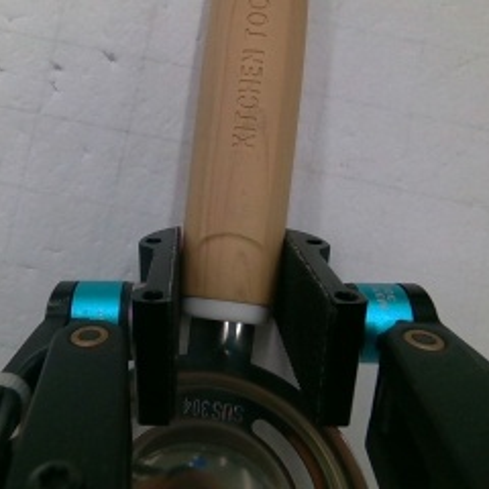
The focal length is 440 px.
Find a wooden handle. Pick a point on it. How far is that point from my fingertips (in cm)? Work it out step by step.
Where the fingertips would meet: pixel (225, 274), depth ≈ 11.4 cm
Wooden handle: pixel (257, 27), depth ≈ 8.9 cm
Ahead = object depth - fingertip depth = 8.9 - 11.4 = -2.5 cm
Right of the fingertips ≈ 0.5 cm
Down from the fingertips ≈ -5.1 cm
Straight-line distance = √(ahead² + right² + down²) = √((-2.5)² + 0.5² + (-5.1)²) = 5.7 cm
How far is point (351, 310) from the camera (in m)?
0.07
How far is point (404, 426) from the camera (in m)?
0.06
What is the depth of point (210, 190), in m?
0.09
